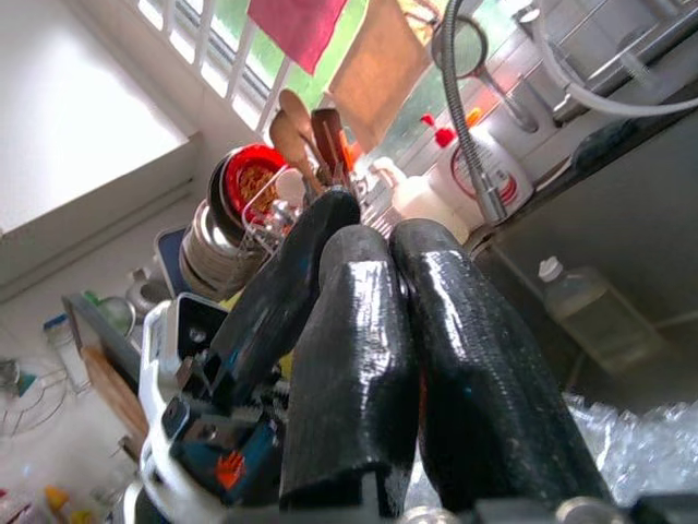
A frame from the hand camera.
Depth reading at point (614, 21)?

about 18.0 inches

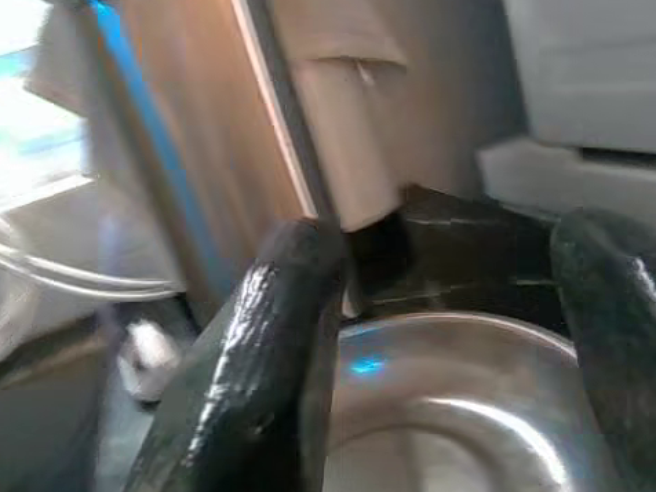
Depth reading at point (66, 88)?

about 15.1 inches

